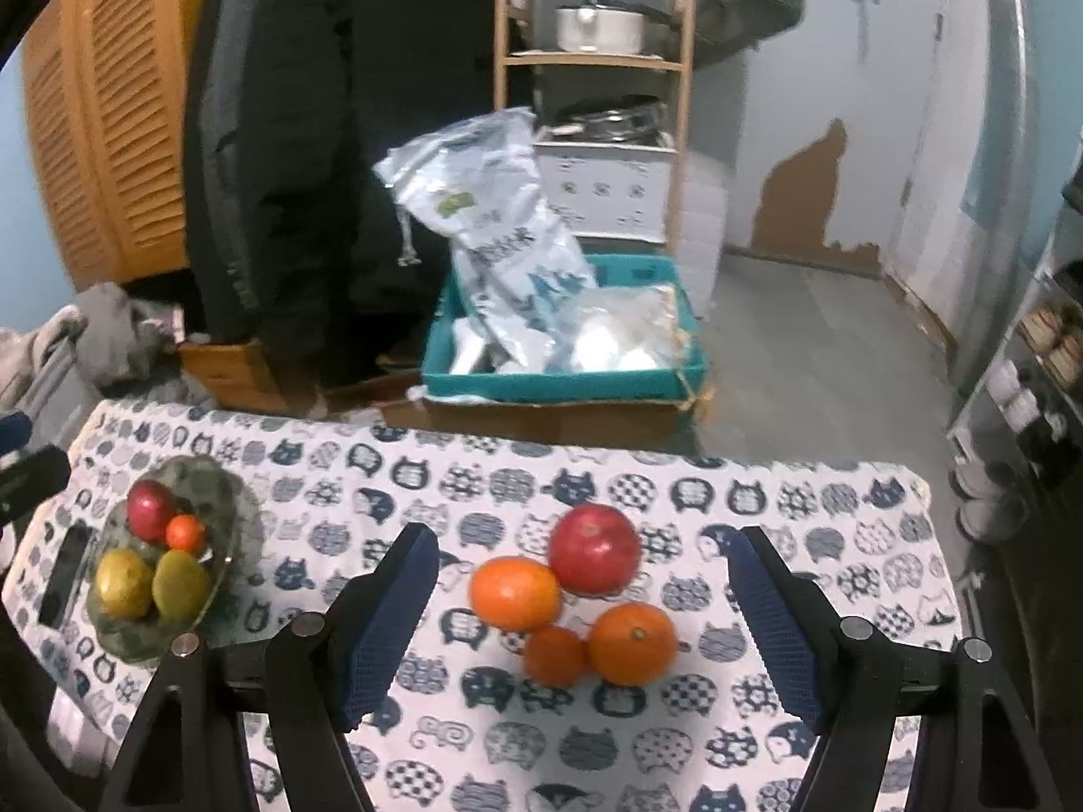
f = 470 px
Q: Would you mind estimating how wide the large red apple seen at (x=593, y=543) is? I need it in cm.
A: I'd estimate 7 centimeters.
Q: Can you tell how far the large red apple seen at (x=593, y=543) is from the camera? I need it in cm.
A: The depth is 32 centimeters.
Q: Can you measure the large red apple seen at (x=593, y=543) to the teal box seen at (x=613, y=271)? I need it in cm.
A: My estimate is 52 centimeters.
